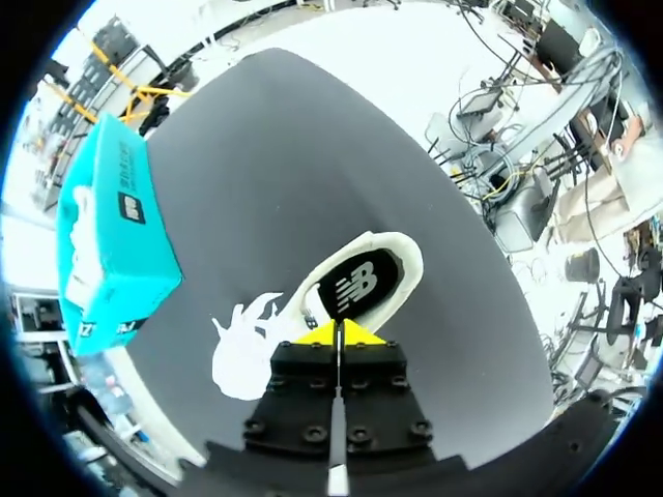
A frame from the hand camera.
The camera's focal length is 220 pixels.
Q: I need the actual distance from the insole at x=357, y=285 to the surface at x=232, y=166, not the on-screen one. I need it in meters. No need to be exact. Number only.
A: 0.26
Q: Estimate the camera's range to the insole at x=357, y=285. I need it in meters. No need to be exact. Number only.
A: 0.22
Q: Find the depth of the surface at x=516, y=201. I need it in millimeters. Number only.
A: 714
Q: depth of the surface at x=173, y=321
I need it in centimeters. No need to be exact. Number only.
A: 27
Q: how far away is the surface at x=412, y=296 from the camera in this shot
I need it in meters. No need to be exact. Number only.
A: 0.26
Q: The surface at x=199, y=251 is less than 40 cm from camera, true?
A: Yes.
